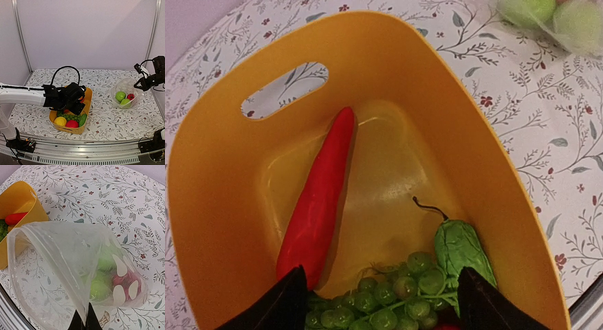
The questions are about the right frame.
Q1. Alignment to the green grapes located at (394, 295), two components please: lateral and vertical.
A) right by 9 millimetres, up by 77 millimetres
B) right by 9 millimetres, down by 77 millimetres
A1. B) right by 9 millimetres, down by 77 millimetres

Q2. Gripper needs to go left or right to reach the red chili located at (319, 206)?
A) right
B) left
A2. B) left

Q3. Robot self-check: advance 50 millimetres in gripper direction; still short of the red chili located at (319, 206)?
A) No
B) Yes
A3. B) Yes

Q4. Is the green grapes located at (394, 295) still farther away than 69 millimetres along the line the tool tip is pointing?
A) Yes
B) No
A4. B) No

